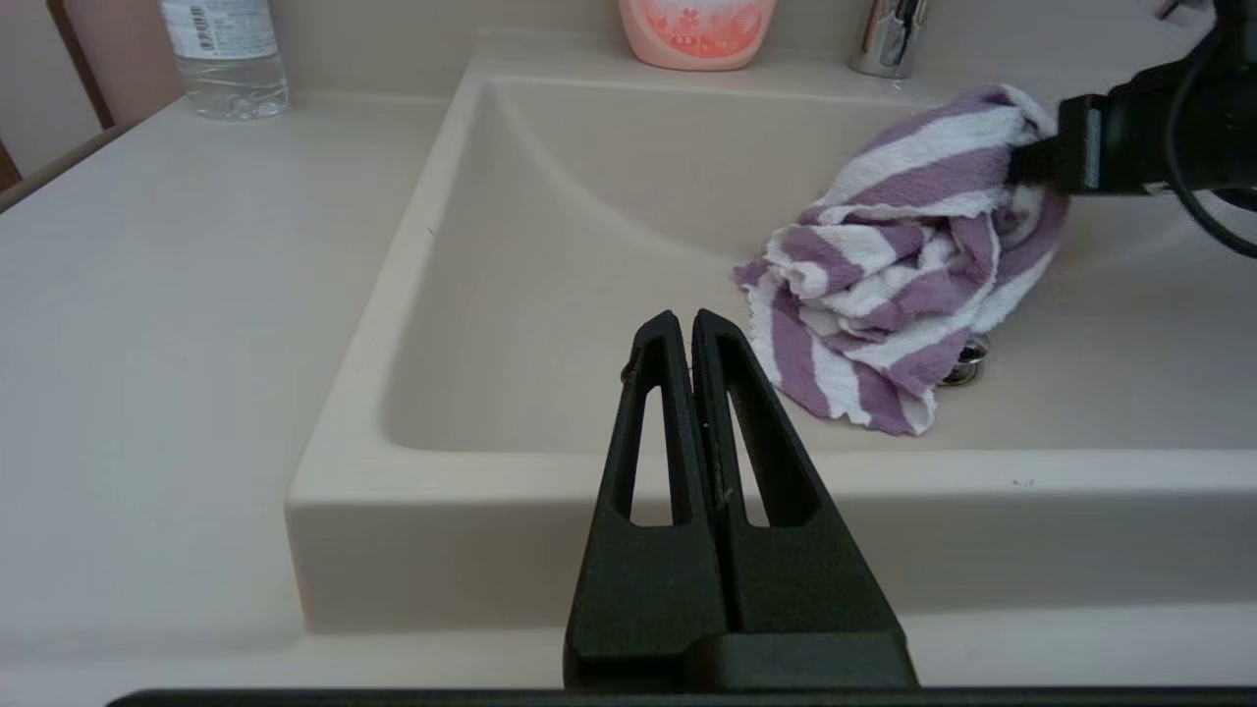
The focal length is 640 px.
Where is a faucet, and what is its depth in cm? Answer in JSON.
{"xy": [884, 52], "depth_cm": 45.6}
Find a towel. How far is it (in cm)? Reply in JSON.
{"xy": [909, 258], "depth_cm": 33.8}
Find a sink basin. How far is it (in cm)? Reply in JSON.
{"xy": [617, 175], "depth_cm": 42.2}
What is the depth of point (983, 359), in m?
0.40
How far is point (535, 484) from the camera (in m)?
0.14
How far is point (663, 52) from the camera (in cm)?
43.0
